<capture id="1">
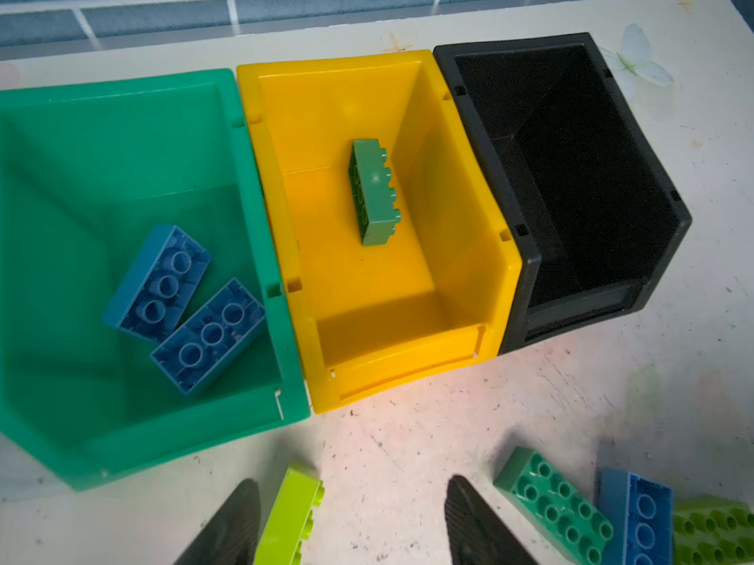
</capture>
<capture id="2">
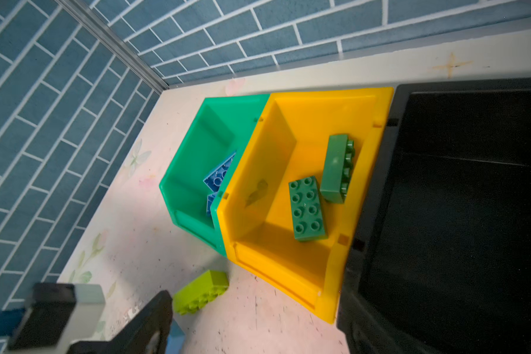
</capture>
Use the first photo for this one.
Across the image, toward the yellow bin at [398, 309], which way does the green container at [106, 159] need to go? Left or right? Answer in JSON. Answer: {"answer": "right"}
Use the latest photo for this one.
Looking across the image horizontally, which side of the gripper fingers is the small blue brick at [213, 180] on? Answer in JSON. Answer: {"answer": "left"}
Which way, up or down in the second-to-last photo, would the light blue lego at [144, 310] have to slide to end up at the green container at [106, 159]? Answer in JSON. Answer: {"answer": "up"}
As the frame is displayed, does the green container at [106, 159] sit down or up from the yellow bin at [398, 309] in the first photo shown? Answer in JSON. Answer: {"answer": "up"}
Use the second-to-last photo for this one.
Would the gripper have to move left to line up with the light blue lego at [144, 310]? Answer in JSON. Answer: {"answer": true}
